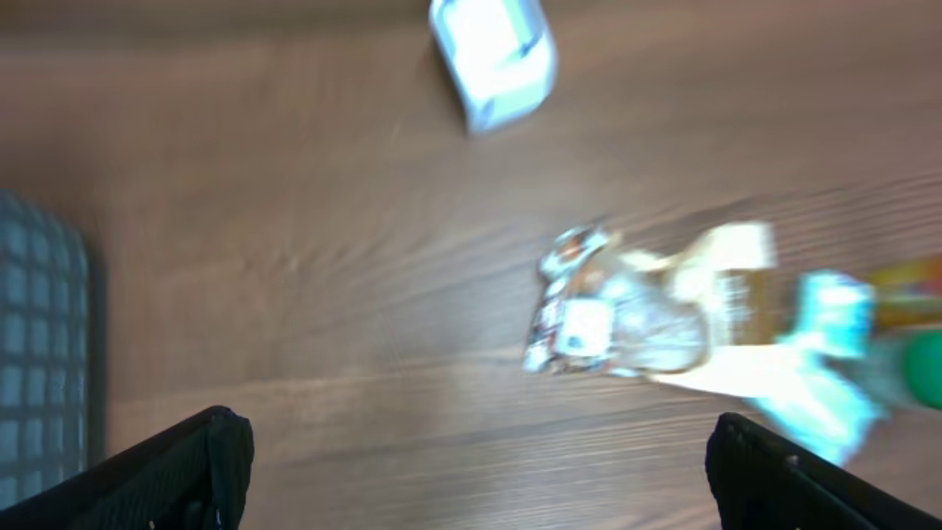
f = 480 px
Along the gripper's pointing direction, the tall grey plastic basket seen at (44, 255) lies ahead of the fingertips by 27.1 cm.
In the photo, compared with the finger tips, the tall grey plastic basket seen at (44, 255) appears higher.
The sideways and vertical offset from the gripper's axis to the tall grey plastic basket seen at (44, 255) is 34.1 cm left and 8.6 cm down.
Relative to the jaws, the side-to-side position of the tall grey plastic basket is 34.1 cm left.
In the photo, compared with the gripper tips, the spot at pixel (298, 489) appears lower.
